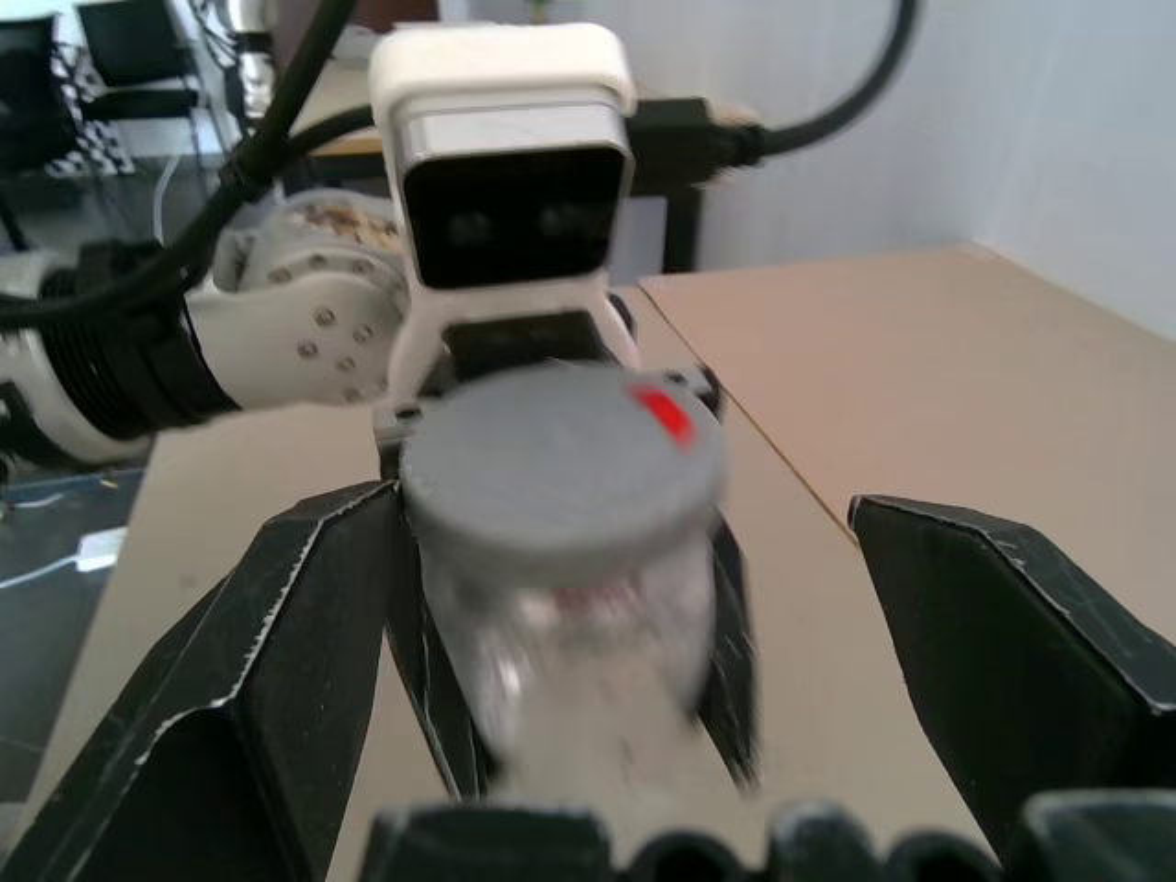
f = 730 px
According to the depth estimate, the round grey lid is 4.0 inches from the camera.
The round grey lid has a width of 1.8 inches.
